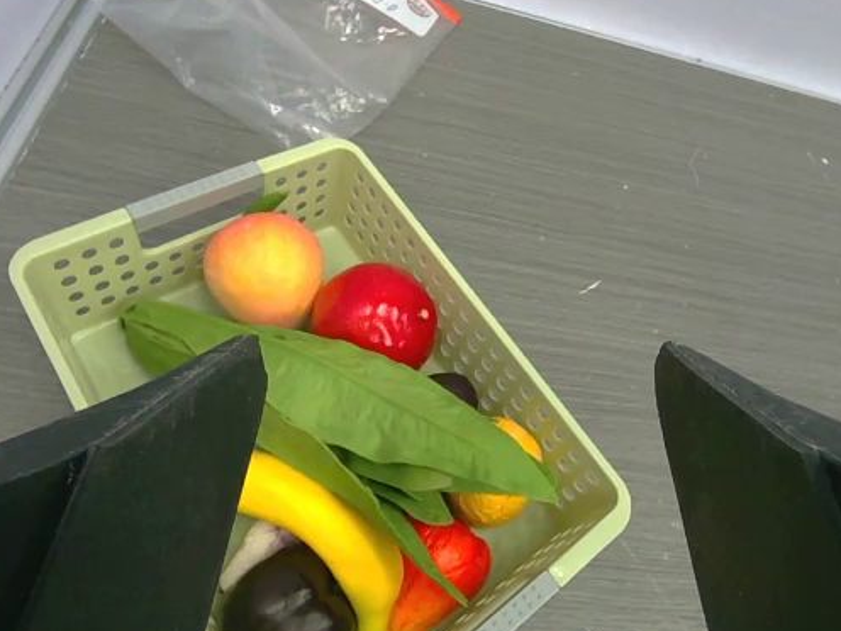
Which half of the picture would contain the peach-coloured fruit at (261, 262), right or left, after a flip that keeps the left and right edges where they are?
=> left
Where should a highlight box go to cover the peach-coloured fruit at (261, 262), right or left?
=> left
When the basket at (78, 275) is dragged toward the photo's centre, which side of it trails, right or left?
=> left
